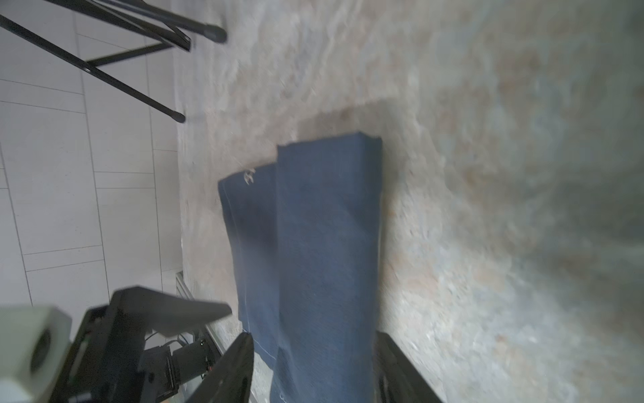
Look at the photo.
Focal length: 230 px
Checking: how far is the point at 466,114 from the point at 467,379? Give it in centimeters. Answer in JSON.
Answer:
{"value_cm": 14.3}
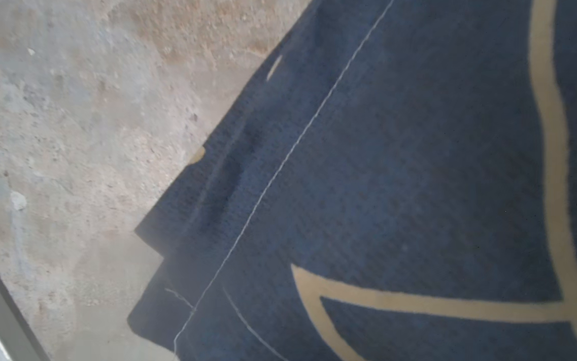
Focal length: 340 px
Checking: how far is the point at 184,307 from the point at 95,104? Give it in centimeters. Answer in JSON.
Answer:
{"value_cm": 8.2}
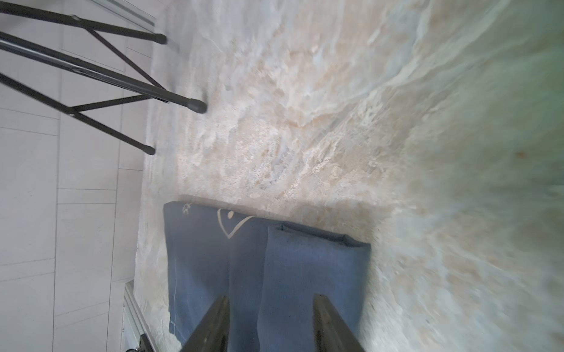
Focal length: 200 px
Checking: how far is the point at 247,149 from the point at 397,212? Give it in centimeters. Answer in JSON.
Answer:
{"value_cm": 18.4}
